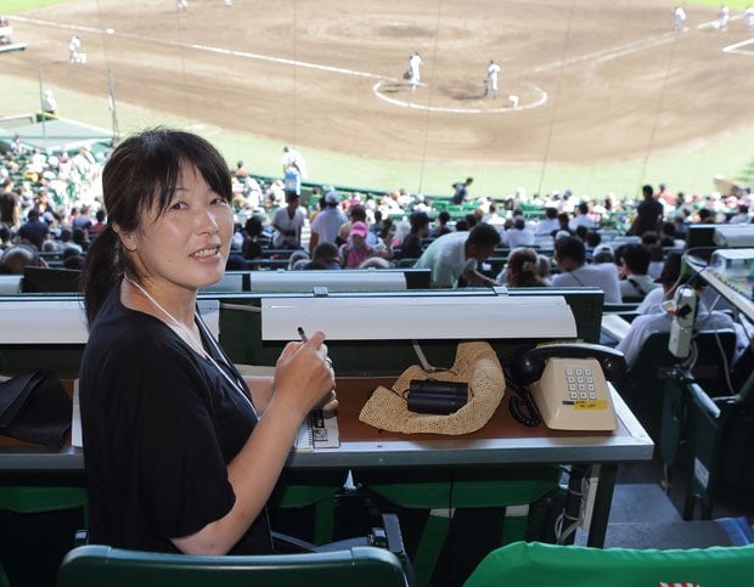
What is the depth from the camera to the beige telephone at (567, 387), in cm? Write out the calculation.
Opposite edges: (508, 370), (625, 370)
Actual size across the line of sight ≈ 32.2 cm
Size in the image = 625 - 508 = 117 px
Focal length ≈ 900 px
Depth = focal length · actual size / size in the image = 900 · 32.2 / 117 = 247.7 cm
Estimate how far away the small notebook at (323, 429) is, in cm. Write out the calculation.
Opposite edges: (295, 441), (340, 441)
Actual size across the line of sight ≈ 11.9 cm
Size in the image = 340 - 295 = 45 px
Depth = focal length · actual size / size in the image = 900 · 11.9 / 45 = 238.0 cm
